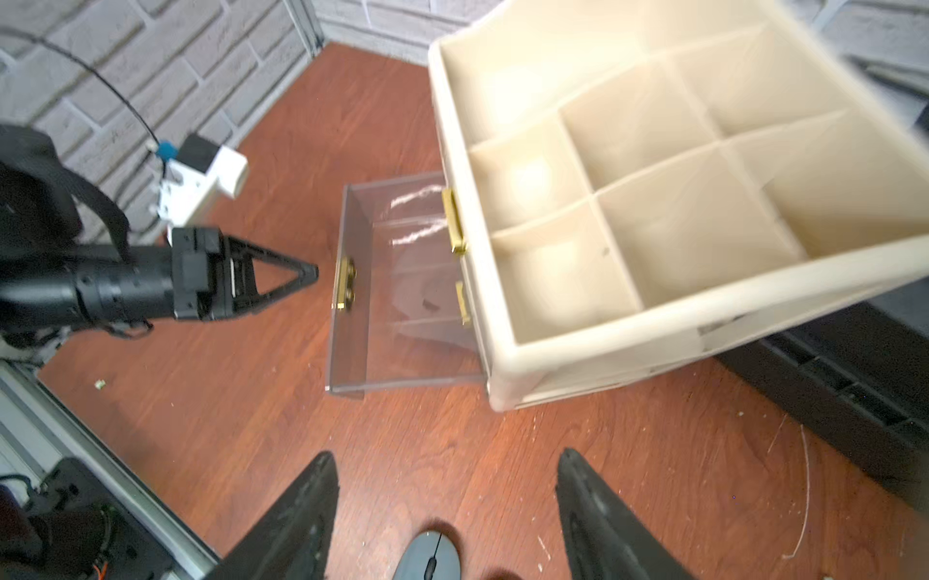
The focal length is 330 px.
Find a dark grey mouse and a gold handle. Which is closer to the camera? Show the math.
Dark grey mouse: pixel (430, 560), depth ≈ 30.1 cm
Gold handle: pixel (459, 246), depth ≈ 16.0 cm
Comparison: 16.0 < 30.1
Closer: gold handle
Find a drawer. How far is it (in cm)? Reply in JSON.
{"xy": [401, 331], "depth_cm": 40.6}
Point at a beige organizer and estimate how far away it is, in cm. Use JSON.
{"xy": [688, 184], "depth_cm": 14.7}
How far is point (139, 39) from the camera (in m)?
0.468
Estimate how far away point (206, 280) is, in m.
0.239
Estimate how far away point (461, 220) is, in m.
0.152
